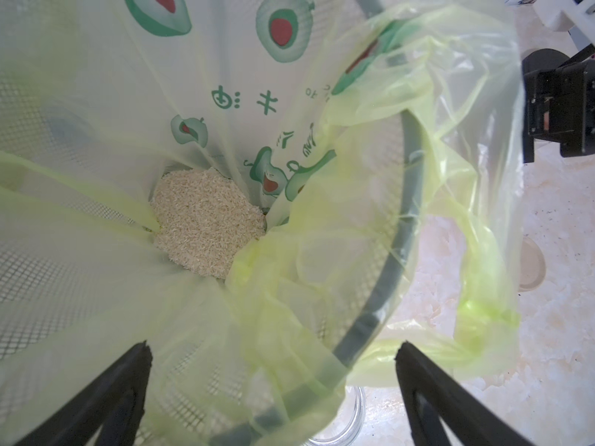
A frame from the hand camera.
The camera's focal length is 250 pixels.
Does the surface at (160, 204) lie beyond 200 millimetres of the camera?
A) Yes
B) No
A)
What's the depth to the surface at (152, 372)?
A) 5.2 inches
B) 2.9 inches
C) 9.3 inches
A)
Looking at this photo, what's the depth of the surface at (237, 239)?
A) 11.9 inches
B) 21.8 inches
A)
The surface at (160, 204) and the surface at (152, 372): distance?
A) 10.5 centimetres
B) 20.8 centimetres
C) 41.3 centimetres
B)
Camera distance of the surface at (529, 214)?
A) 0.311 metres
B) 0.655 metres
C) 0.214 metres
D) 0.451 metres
D)
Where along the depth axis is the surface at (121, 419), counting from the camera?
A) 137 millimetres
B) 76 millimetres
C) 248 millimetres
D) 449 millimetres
B)
